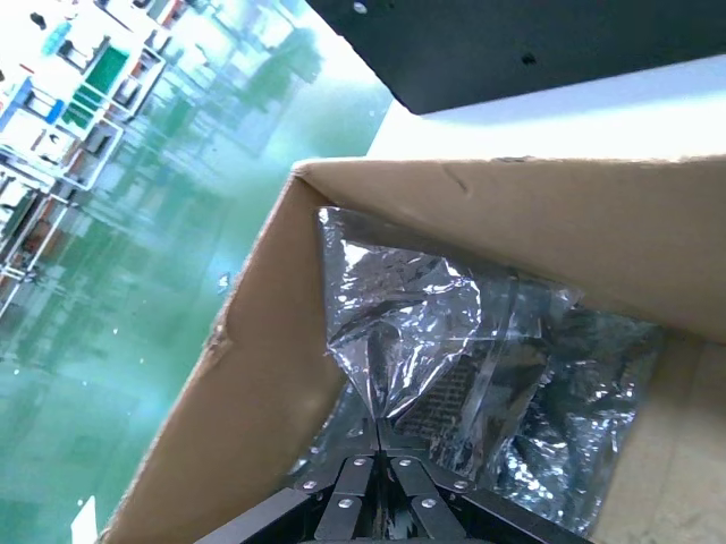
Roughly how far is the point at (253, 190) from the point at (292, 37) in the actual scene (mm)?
Approx. 1343 millimetres.

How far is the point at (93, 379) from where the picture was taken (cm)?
Approx. 278.9 centimetres.

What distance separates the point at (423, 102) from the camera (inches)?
Approx. 18.0 inches.

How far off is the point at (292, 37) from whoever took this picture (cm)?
Approx. 312.8 centimetres.

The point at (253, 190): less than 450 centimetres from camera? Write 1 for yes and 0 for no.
1

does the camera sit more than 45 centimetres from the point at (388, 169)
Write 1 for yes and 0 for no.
0

